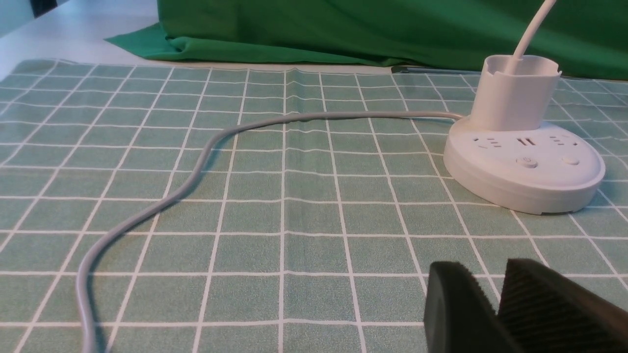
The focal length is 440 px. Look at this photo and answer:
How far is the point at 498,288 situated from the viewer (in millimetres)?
334

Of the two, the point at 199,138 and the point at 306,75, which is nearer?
the point at 199,138

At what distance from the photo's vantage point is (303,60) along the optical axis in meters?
0.71

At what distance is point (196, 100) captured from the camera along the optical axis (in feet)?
1.90

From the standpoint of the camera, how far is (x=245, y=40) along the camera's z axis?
0.72 m

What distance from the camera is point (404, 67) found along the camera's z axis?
717 mm

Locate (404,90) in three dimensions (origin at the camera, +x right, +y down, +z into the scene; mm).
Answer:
(127, -132, 641)

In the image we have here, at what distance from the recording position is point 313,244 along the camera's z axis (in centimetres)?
36.5

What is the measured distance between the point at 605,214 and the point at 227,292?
35.3cm

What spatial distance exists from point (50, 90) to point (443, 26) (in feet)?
1.85

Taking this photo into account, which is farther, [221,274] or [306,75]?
[306,75]

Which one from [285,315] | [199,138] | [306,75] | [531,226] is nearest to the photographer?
[285,315]

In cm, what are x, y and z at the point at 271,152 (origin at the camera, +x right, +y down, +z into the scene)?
(-4.8, -3.2, 48.2)

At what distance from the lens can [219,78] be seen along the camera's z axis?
0.64 meters

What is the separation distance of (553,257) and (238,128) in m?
0.35

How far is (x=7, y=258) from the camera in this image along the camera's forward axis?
0.34 m

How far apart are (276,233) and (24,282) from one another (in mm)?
186
